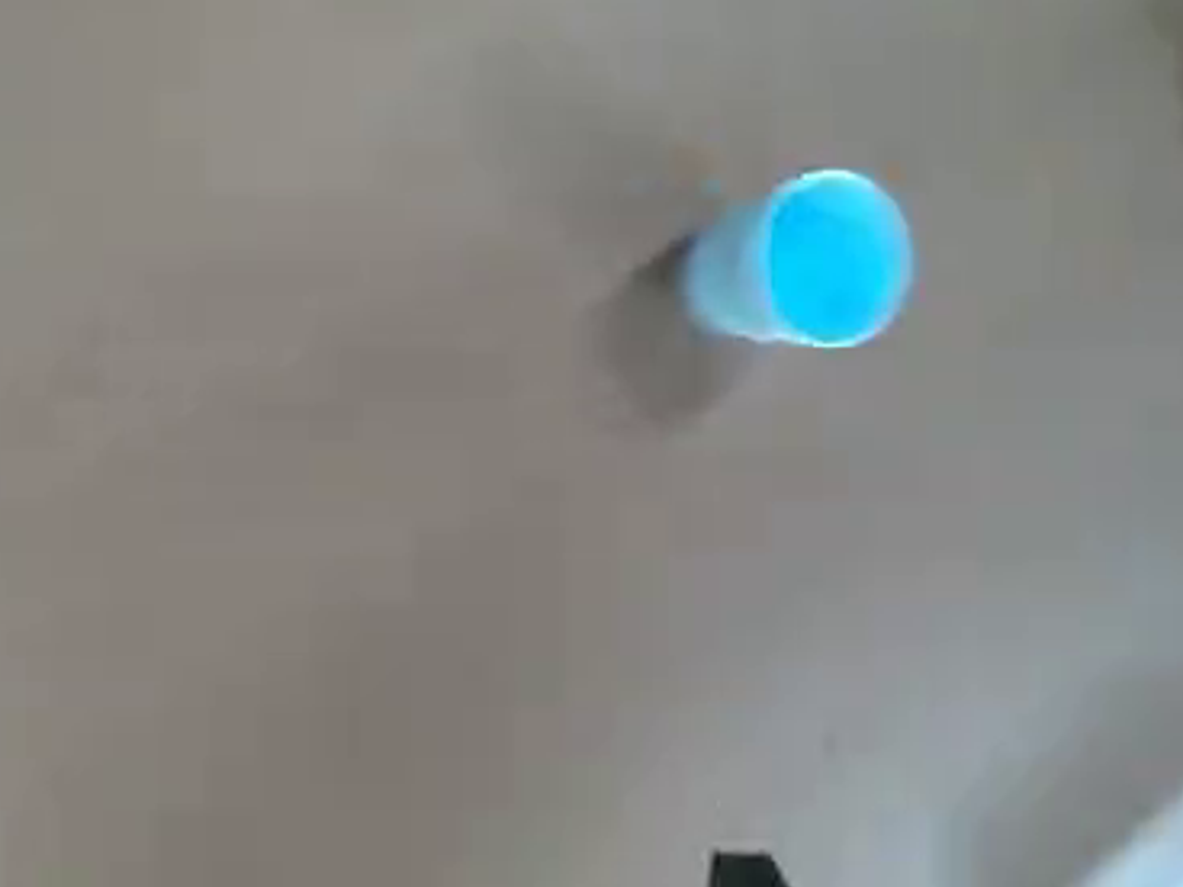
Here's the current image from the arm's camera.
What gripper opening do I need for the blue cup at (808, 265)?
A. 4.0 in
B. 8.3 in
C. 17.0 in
A

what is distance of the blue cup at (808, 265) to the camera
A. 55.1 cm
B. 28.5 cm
A

